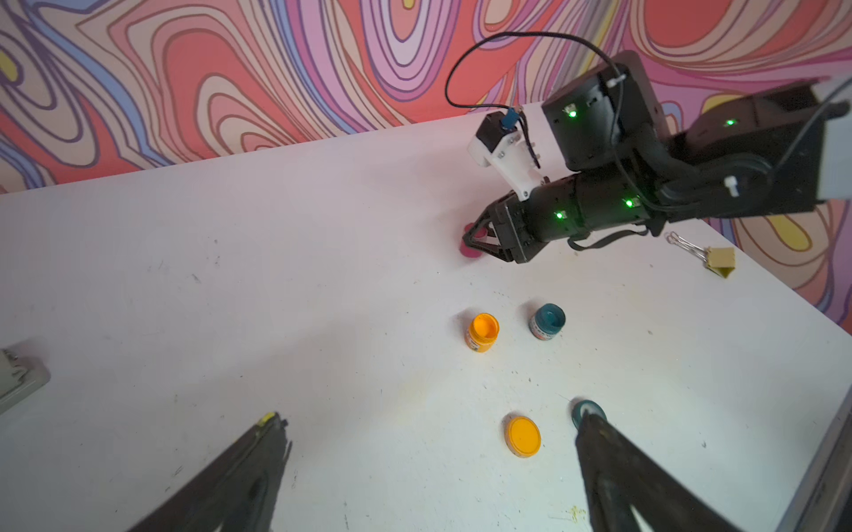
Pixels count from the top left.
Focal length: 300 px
delta to the orange lid at (522,431) (gripper frame): 93 millimetres to the right, then 184 millimetres down, then 128 millimetres forward
the paint jar at (480,335) lateral offset: 59 millimetres to the right
the paint jar at (480,335) distance along gripper axis: 199 millimetres
